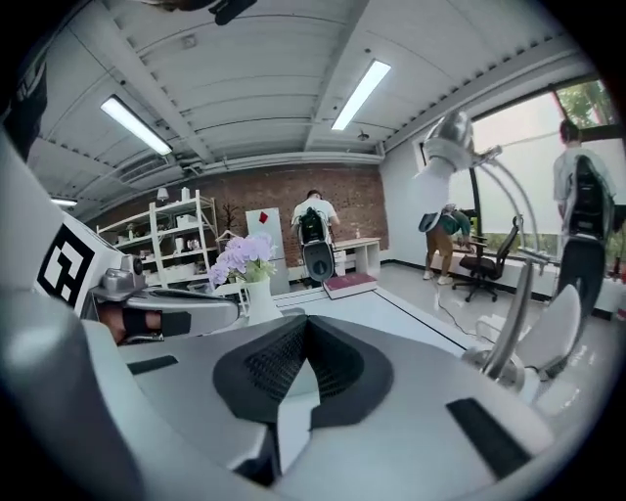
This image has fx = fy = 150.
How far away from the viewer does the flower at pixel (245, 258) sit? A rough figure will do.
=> ~0.3 m
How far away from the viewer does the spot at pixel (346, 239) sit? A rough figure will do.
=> ~3.2 m
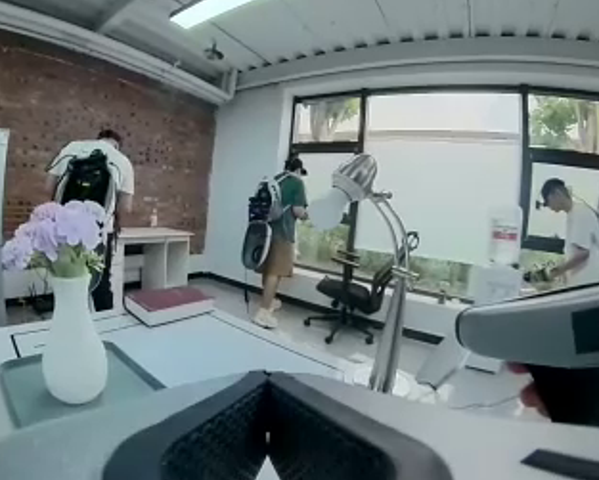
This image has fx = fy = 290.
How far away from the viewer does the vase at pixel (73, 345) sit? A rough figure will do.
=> ~0.3 m
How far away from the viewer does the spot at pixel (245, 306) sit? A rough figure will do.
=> ~3.0 m
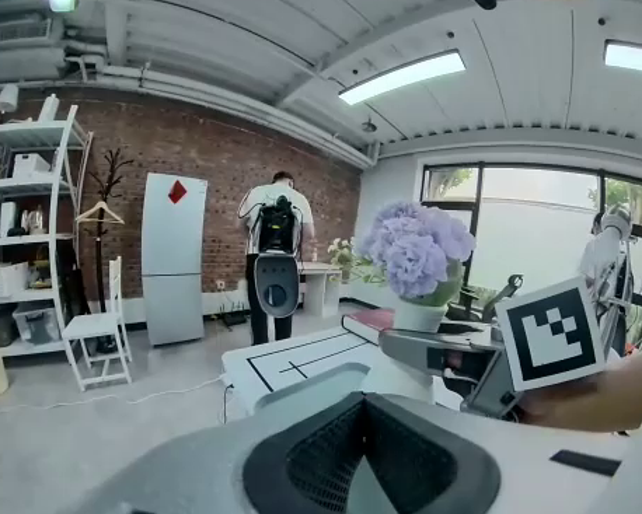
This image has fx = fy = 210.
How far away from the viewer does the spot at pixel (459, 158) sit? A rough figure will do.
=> ~2.6 m
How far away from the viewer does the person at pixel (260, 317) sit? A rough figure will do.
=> ~1.6 m
